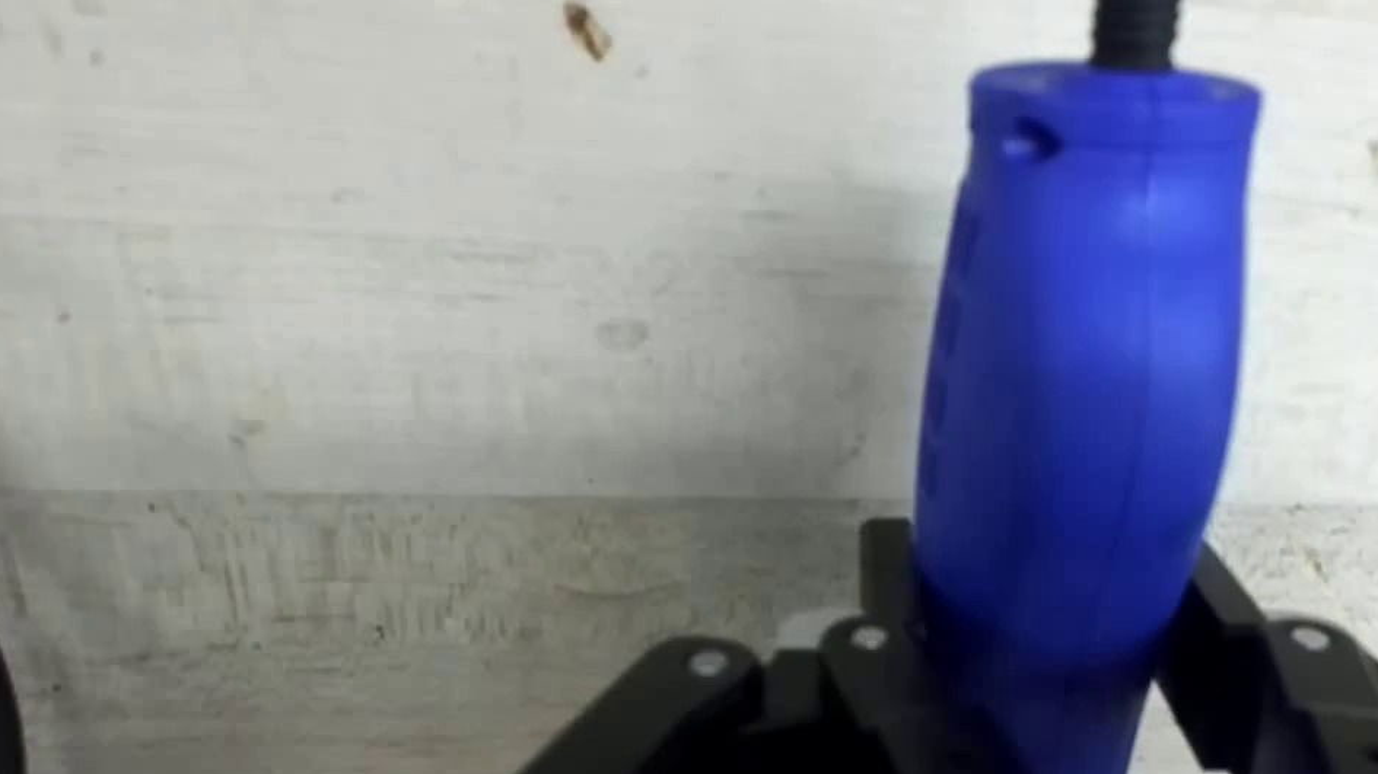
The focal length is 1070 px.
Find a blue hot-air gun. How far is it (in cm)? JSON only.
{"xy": [1094, 283], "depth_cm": 11.5}
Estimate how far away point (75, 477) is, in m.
0.183
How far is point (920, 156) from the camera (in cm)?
18.4
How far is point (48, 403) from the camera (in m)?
0.178
